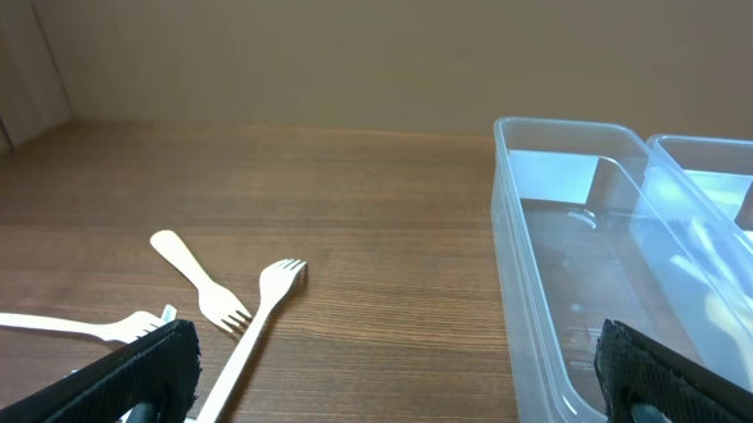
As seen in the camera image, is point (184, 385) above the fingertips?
no
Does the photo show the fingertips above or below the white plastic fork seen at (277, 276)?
below
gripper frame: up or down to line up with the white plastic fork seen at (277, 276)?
down
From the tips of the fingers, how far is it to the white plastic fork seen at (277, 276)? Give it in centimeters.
25.9 centimeters
